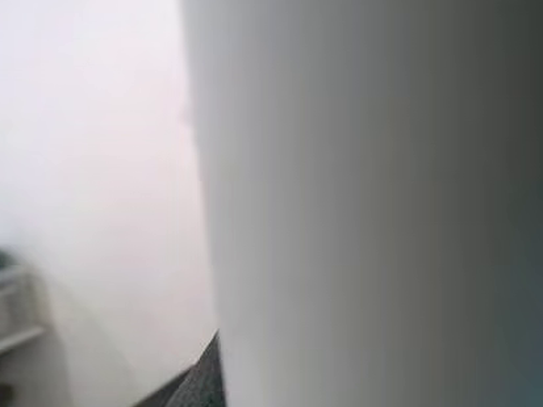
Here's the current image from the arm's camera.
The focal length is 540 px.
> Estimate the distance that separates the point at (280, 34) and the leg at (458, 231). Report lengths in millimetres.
31
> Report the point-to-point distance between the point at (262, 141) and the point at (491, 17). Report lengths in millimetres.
30
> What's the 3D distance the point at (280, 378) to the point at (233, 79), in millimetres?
43
